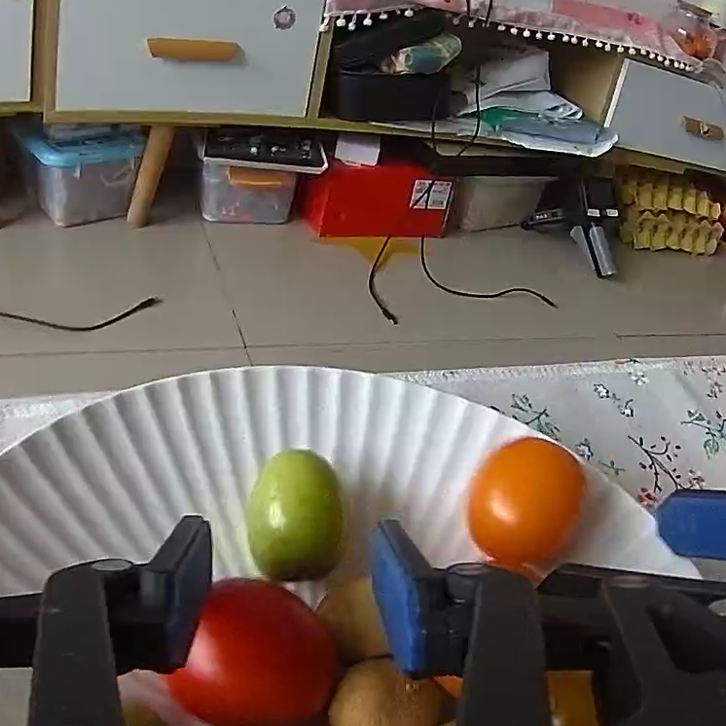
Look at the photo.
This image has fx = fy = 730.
1. Let's figure out how wide the item at 294,515 is. (Unit: cm) Tell me briefly.
The breadth of the item at 294,515 is about 2.6 centimeters.
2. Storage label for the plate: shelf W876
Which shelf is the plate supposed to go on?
The plate should go on shelf W876.
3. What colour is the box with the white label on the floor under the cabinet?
That box is red.
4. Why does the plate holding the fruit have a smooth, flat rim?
The plate's rim isn't smooth; it is fluted with ridges.
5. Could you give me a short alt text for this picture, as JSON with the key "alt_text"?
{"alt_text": "Robot gripper fingers above a plate of colourful produce, with a cabinet and storage boxes behind"}
